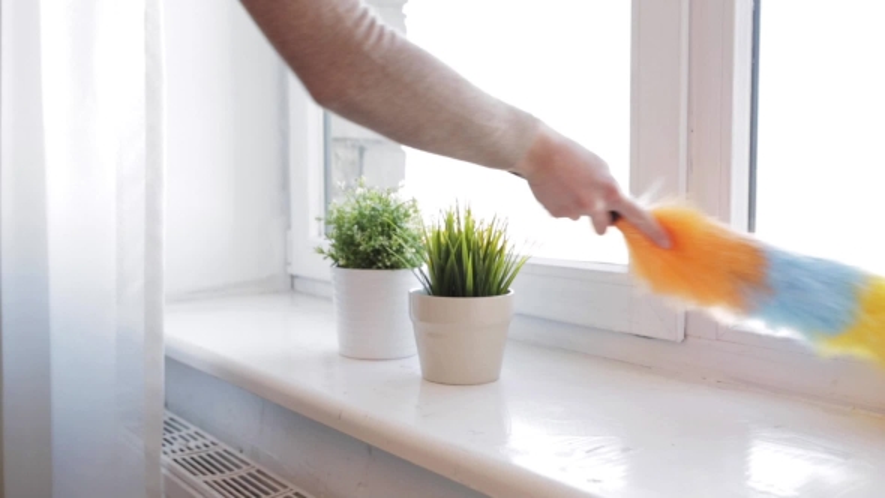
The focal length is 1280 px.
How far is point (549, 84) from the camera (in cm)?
150.6
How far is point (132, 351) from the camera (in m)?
1.448
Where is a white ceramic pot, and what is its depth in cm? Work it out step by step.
Location: (461, 336)
Edge pixels: (413, 324), (504, 345)
Size in pixels = √((504 - 413)² + (345 - 324)²) = 93 px
Physical size ≈ 9.5 cm
Depth = focal length · physical size / size in pixels = 1280 · 9.5 / 93 = 130.8 cm
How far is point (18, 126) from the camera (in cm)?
142.1
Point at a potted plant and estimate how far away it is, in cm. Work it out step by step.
Location: (374, 270)
Edge pixels: (362, 179), (375, 359)
Size in pixels = √((375 - 362)² + (359 - 179)²) = 180 px
Physical size ≈ 20.3 cm
Depth = focal length · physical size / size in pixels = 1280 · 20.3 / 180 = 144.4 cm
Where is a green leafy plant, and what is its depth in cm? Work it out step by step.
Location: (468, 257)
Edge pixels: (425, 249), (522, 264)
Size in pixels = √((522 - 425)² + (264 - 249)²) = 98 px
Physical size ≈ 10.1 cm
Depth = focal length · physical size / size in pixels = 1280 · 10.1 / 98 = 131.9 cm
